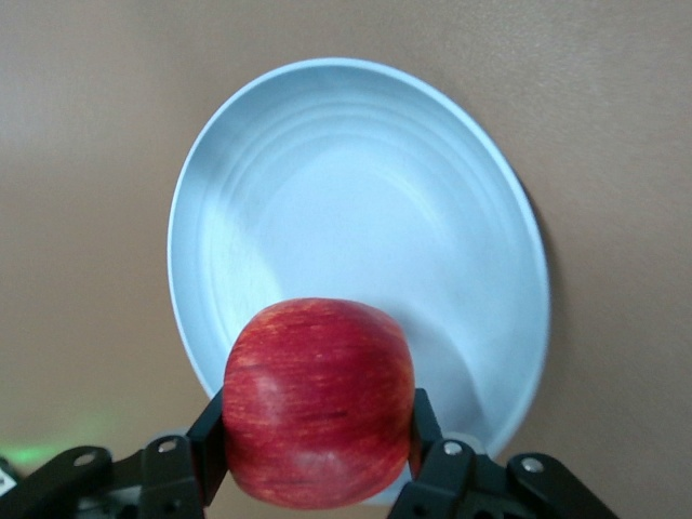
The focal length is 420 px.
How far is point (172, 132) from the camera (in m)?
0.263
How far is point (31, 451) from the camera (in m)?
0.448
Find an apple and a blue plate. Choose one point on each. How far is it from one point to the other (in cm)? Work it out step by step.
Apple: at (320, 388), depth ~ 12.1 cm
Blue plate: at (340, 178), depth ~ 19.9 cm
Gap across the image ~ 7.6 cm
Depth gap = 19.9 - 12.1 = 7.8 cm
Straight-line distance = sqrt(gap across the image**2 + depth gap**2) = sqrt(7.6**2 + 7.8**2) = 10.9 cm
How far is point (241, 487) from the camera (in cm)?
13.0
